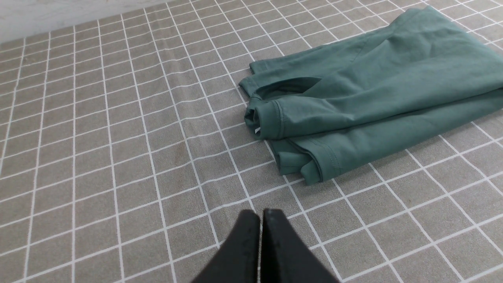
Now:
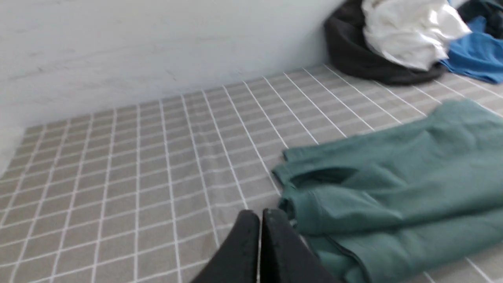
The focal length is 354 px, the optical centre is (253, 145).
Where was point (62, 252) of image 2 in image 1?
[39, 168]
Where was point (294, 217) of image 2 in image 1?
[259, 126]
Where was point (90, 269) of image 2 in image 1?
[70, 181]
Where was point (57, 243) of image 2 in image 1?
[33, 161]
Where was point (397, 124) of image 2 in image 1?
[360, 34]
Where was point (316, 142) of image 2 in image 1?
[283, 54]
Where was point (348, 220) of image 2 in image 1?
[307, 124]
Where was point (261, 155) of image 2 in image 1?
[228, 69]
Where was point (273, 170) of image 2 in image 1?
[240, 83]
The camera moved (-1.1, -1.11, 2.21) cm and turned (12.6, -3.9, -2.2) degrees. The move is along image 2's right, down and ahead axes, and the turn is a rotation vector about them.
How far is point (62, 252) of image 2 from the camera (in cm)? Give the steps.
Match in image 1: (39, 168)
Lens distortion: small
Corrected for the turn = (39, 168) rotated by (-12.6, 3.9, 2.2) degrees = (62, 238)
Shift in y = 238 - 252 = -14 px
Pixels from centre = 238 - 145 = 93 px
Depth = (focal length × move down - pixels from centre × move ahead) / shift = (354 × (-1.11) - 93 × 2.21) / (-14) = (-392.94 - 205.53) / (-14) = -598.47 / (-14) = 42.7 cm
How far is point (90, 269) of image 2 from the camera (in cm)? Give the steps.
Match in image 1: (70, 181)
Lens distortion: small
Corrected for the turn = (70, 181) rotated by (-12.6, 3.9, 2.2) degrees = (89, 253)
Shift in y = 253 - 269 = -16 px
Pixels from centre = 253 - 145 = 108 px
Depth = (focal length × move down - pixels from centre × move ahead) / shift = (354 × (-1.11) - 108 × 2.21) / (-16) = (-392.94 - 238.68) / (-16) = -631.62 / (-16) = 39.5 cm
